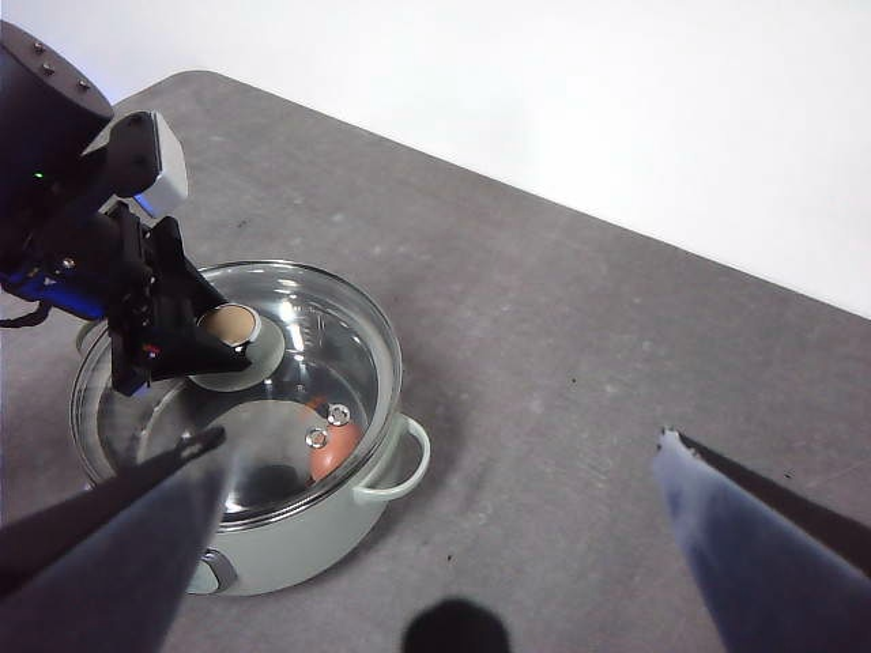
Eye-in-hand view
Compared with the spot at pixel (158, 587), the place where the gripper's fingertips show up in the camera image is higher.
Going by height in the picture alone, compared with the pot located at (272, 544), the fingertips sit higher.
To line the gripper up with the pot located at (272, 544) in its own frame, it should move 116 millimetres to the left and 217 millimetres down.
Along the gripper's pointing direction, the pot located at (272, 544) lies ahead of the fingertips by 218 millimetres.
